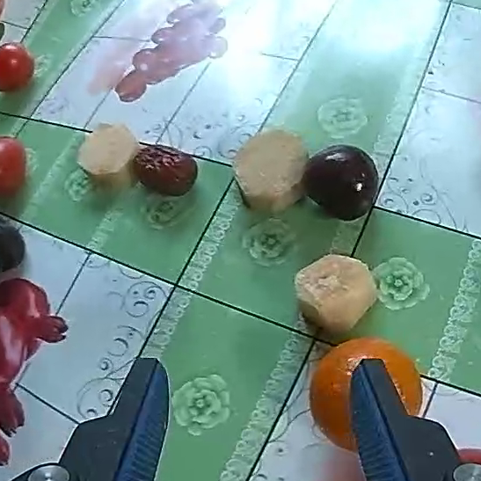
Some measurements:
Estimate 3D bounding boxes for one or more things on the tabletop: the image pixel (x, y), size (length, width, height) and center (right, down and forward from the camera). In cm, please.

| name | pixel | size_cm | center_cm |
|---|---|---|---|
| dark purple fruit | [342, 180] | [2.5, 2.2, 2.4] | [3.9, -1.9, 20.5] |
| beige root vegetable piece | [269, 167] | [3.0, 2.7, 1.8] | [1.3, -2.6, 22.0] |

